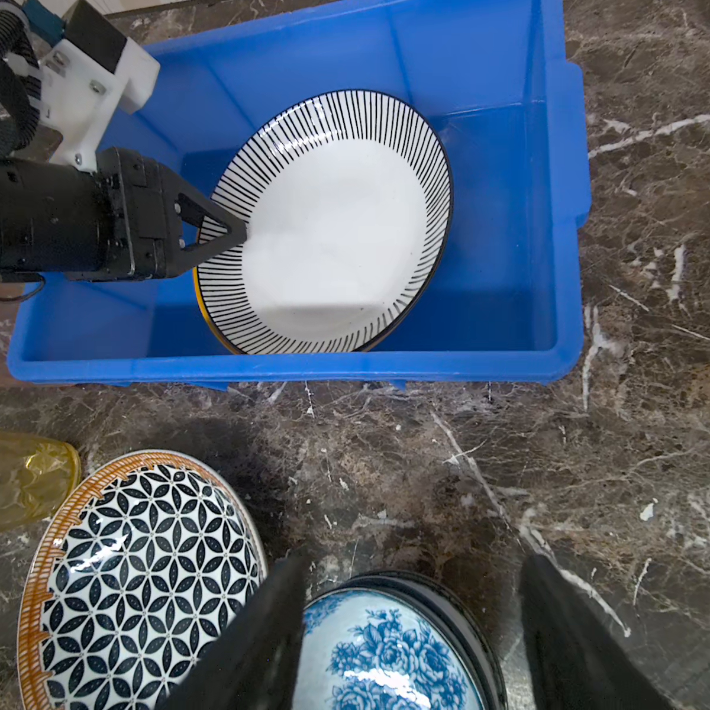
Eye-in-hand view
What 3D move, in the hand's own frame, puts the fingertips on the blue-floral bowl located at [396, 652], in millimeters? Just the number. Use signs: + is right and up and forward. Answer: -8, -153, 66
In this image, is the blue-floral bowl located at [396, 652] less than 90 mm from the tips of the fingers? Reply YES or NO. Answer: NO.
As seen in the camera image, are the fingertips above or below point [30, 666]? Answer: Above.
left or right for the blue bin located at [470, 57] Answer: right
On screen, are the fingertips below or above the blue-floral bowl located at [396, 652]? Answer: Above.
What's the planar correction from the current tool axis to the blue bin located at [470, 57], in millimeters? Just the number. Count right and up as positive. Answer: 45, 137
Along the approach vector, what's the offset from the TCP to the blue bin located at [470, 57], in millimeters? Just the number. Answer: 288
